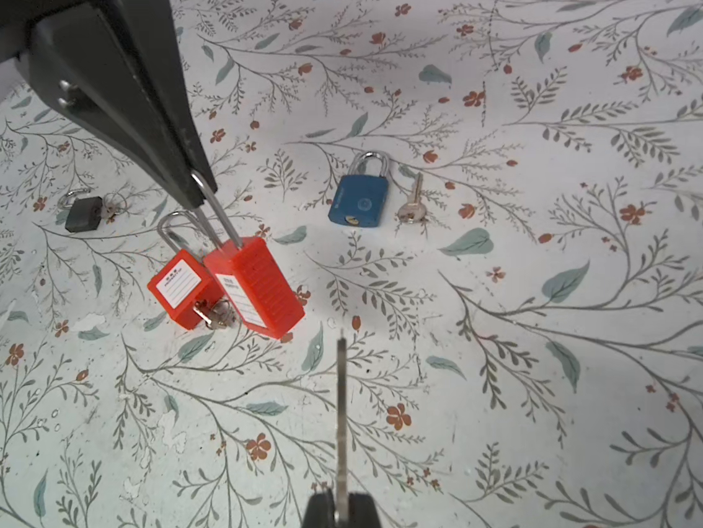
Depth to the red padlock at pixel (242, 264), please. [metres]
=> roughly 0.191 metres
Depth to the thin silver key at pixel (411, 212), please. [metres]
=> roughly 0.298 metres
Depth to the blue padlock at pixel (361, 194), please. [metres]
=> roughly 0.303 metres
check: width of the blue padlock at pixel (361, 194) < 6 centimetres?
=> yes
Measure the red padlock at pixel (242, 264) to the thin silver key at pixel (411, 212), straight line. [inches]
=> roughly 5.8 inches
